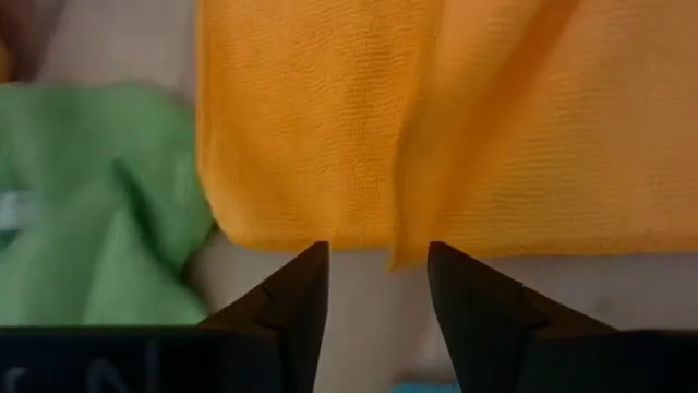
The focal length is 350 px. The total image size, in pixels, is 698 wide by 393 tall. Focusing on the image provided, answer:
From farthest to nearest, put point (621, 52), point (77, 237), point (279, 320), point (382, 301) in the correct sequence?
point (77, 237), point (382, 301), point (621, 52), point (279, 320)

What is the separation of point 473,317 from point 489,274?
0.011 metres

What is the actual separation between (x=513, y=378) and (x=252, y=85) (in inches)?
5.05

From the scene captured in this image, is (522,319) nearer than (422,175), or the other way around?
(522,319)

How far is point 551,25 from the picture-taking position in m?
0.105

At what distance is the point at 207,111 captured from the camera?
0.472ft

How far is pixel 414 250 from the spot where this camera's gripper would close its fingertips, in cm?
1.8

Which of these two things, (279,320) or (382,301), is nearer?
(279,320)

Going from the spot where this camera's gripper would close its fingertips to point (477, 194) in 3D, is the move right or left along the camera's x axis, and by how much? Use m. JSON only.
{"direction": "right", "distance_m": 0.030}

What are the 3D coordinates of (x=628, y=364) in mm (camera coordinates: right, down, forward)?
(31, 19, 39)

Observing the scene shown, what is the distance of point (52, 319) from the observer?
0.172 meters

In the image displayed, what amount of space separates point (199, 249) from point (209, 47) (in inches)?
3.65

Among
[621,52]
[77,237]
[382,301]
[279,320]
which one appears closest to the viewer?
[279,320]

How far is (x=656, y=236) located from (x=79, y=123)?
0.246m

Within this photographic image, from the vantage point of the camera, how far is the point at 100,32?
0.607 ft

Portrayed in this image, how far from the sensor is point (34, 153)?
0.167 meters

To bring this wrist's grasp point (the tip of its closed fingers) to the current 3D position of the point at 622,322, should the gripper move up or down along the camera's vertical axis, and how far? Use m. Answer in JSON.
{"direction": "down", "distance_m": 0.021}

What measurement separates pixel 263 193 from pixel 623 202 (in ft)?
0.395

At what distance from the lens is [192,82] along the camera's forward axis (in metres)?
0.167

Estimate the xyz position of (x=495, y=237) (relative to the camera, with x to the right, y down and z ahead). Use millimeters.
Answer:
(46, 12, 114)

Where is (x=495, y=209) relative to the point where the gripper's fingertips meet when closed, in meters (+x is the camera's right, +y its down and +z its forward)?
(0.036, -0.016, 0.003)

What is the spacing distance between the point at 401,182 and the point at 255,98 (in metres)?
0.068

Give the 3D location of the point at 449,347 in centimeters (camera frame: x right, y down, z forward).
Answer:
(2.5, 3.8, 9.0)

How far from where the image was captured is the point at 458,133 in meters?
0.112

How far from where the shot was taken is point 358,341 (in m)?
0.147

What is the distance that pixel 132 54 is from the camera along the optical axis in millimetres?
179

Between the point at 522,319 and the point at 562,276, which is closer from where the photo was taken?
the point at 522,319
